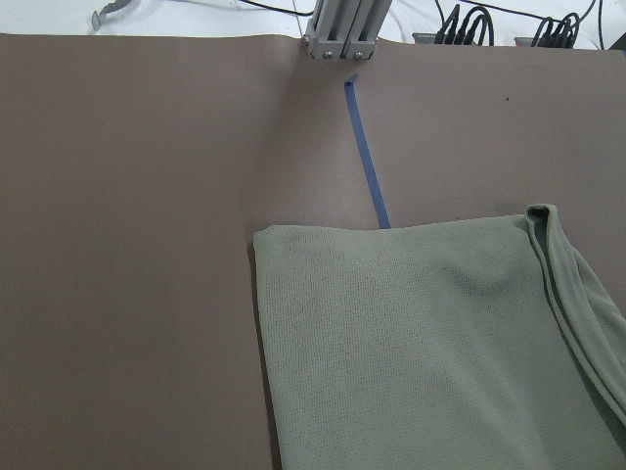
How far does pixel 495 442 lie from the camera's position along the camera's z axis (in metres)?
0.339

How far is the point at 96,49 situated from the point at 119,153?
0.114 m

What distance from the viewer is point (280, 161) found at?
40.5cm

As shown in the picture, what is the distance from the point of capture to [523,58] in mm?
537

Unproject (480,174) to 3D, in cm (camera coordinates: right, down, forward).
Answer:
(16.5, -6.2, 45.0)

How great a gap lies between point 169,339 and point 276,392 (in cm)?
8.4

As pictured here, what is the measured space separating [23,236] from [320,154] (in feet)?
0.807

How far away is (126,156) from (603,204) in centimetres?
46.3

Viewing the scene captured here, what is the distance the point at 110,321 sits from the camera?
31.9 centimetres

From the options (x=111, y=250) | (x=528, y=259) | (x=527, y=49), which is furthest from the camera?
(x=527, y=49)

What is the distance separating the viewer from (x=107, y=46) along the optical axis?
41.5cm

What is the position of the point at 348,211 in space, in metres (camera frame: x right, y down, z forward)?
(0.031, -0.023, 0.400)

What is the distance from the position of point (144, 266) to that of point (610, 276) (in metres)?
0.420

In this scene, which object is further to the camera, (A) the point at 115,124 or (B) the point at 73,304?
(A) the point at 115,124

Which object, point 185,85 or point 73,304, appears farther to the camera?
point 185,85

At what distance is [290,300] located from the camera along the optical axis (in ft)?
1.144

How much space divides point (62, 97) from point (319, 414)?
1.086ft

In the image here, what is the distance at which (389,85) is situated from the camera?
0.472 m

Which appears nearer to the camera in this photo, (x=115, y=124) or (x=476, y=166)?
(x=115, y=124)

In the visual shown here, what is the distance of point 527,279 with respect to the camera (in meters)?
0.410

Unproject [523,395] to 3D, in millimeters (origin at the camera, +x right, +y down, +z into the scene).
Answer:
(168, 125, 362)

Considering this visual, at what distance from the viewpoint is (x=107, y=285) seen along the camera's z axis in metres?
0.328

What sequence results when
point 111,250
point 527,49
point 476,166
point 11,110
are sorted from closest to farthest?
1. point 111,250
2. point 11,110
3. point 476,166
4. point 527,49
